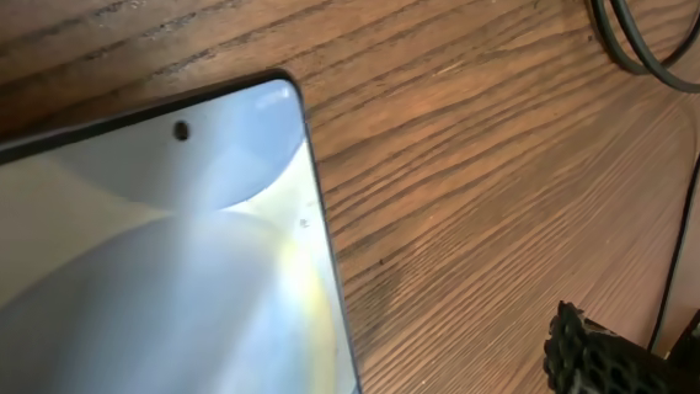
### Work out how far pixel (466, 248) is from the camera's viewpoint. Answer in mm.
161 mm

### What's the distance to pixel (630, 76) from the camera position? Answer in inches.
8.2 in

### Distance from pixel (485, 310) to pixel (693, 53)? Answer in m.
0.232 m

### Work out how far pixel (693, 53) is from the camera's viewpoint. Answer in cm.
25.1 cm

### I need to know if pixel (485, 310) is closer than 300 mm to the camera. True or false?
True

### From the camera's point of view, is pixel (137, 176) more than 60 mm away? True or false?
True

